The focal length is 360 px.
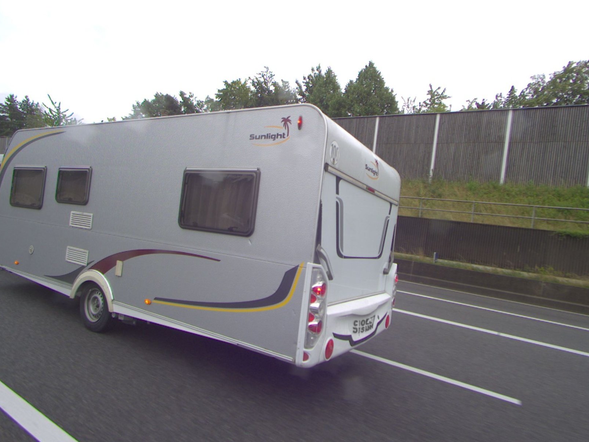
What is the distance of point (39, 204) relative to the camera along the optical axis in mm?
5062

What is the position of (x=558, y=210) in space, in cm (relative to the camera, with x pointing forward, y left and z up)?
(1694, -1247, 49)

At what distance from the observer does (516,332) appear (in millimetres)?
7685

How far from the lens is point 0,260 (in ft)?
20.8

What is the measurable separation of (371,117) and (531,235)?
1577cm

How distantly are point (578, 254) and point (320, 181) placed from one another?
16.0m

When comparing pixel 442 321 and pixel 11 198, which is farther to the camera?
pixel 442 321

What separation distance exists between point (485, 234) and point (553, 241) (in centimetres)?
253

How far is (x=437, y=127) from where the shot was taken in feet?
7.99

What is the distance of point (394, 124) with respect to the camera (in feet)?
8.50

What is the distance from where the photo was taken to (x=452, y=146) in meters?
2.81

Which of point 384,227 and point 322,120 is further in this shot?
point 322,120

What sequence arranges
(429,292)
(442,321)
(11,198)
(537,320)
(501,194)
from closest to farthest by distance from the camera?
(429,292) → (11,198) → (442,321) → (537,320) → (501,194)

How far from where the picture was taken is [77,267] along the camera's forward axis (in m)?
4.49

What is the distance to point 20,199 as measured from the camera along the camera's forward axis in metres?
6.55

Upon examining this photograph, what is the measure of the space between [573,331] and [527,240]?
737cm

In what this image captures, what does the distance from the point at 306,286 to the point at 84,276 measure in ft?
10.0

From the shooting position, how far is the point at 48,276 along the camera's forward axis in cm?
482

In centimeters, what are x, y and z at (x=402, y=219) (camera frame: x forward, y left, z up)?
(251, -75, 1)

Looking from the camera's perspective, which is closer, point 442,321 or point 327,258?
point 327,258

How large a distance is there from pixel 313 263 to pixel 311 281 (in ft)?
0.45

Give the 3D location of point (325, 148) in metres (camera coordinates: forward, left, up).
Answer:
(2.84, -0.24, 0.54)

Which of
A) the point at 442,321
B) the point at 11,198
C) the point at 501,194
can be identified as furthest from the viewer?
the point at 501,194
